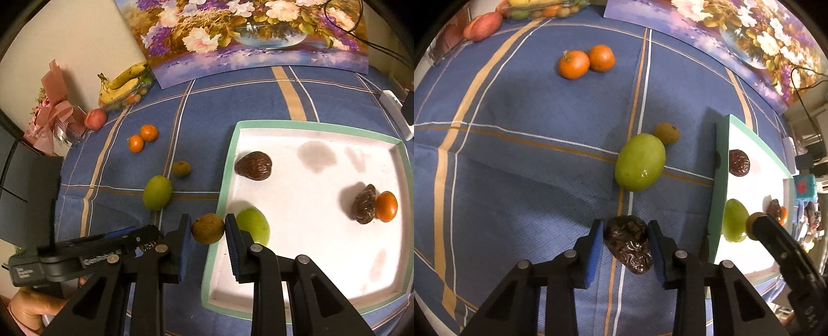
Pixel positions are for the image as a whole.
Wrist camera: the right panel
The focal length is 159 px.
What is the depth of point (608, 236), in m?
0.116
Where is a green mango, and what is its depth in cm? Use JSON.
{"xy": [640, 162], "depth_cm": 11.6}
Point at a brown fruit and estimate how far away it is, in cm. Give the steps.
Location: (666, 133)
Opposite edges: (658, 124), (677, 142)
Size in pixels = √((677 - 658)² + (142 - 124)²) = 26 px
Actual size ≈ 2.5 cm
Distance = focal length × actual size / size in pixels = 159 × 2.5 / 26 = 15.3 cm
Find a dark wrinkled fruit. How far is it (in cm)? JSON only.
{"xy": [630, 244], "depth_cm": 11.0}
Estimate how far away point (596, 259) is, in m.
0.086
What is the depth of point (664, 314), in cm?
13.2
